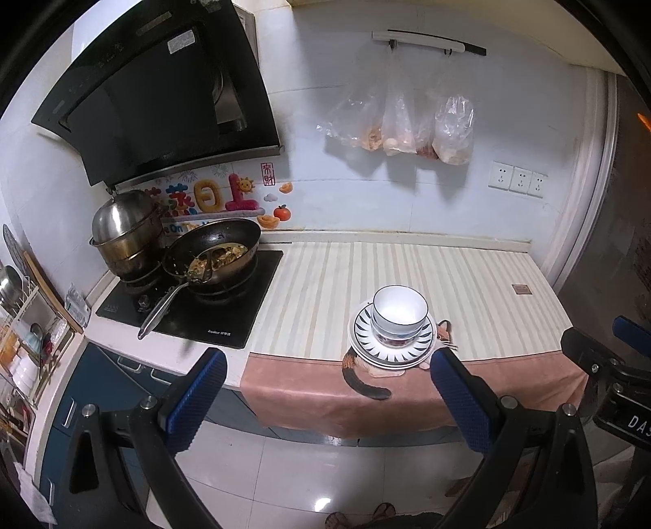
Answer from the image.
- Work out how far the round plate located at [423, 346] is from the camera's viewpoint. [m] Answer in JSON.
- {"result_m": 0.496}
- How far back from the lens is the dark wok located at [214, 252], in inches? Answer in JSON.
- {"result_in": 28.7}
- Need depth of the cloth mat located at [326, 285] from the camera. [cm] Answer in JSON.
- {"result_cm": 70.7}
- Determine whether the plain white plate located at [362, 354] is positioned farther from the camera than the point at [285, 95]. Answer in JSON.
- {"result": false}
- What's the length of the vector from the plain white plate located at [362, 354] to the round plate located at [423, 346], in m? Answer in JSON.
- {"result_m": 0.138}
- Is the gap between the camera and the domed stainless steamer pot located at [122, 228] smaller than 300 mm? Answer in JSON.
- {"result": false}
